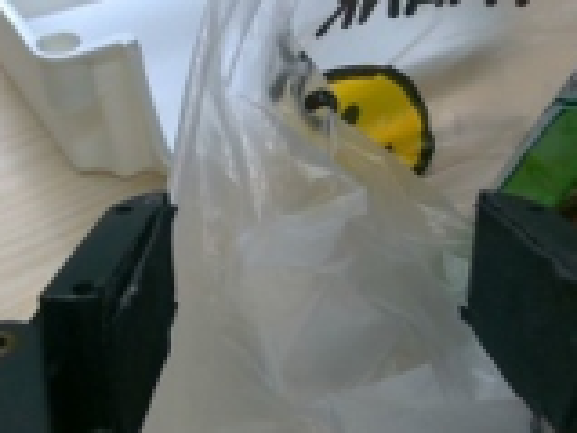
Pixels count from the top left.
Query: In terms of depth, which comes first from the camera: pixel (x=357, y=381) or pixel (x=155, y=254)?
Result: Looks like pixel (x=155, y=254).
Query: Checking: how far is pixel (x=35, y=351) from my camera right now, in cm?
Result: It's about 6.5 centimeters away.
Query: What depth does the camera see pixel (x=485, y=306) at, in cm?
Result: 9.7 centimeters from the camera.
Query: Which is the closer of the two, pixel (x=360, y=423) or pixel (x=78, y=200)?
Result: Going with pixel (x=360, y=423).
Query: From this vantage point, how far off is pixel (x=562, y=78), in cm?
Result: It's 29.6 centimeters away.
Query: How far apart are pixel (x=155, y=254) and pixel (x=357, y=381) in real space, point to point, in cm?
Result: About 12.3 centimeters.
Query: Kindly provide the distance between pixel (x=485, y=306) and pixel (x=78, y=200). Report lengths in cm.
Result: The distance is about 20.6 centimeters.
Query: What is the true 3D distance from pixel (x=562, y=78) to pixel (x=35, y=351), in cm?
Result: Roughly 29.9 centimeters in a straight line.
